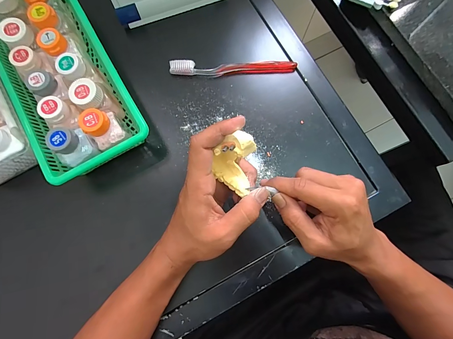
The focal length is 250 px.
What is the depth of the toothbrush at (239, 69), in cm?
37.9
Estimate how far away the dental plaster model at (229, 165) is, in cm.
24.8
